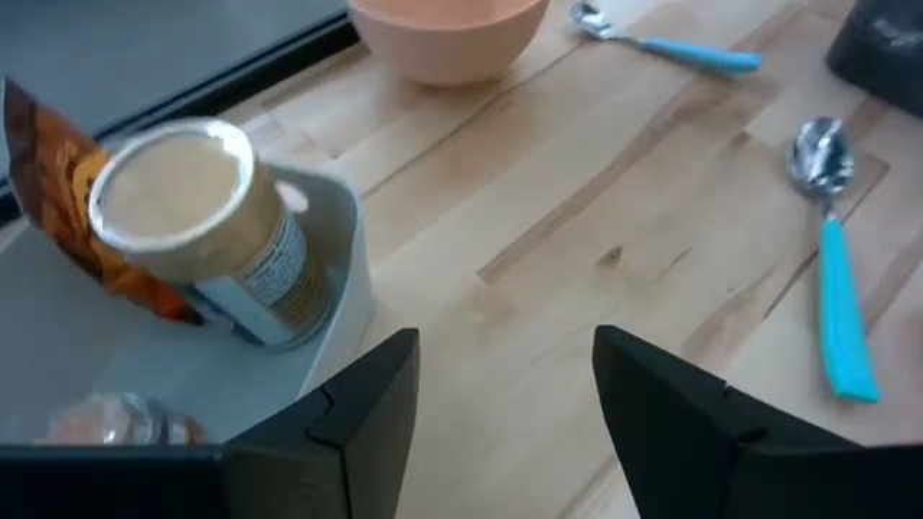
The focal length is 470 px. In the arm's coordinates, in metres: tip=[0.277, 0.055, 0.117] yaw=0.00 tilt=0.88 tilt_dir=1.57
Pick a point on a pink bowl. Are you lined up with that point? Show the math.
Pink bowl: pixel (449, 33)
Going straight down, the gripper lands at: (487, 444)
Gap right in the picture ≈ -0.020 m
Gap up in the picture ≈ 0.220 m
Picture right, in the arm's axes = (cos(yaw), sin(yaw)) = (cos(0.00), sin(0.00)) = (1.000, 0.000)
Picture up, in the arm's axes = (-sin(yaw), cos(yaw)) = (0.000, 1.000)
Move = gap right × picture right + gap up × picture up = -0.020 × (1.000, 0.000) + 0.220 × (0.000, 1.000) = (-0.020, 0.220) m
Goal = tip + move = (0.277, 0.055) + (-0.020, 0.220) = (0.257, 0.275) m
Length of the move = √((-0.020)² + 0.220²) = 0.221 m
Lined up (within 0.02 m)? 0.221 ≥ 0.02, so no
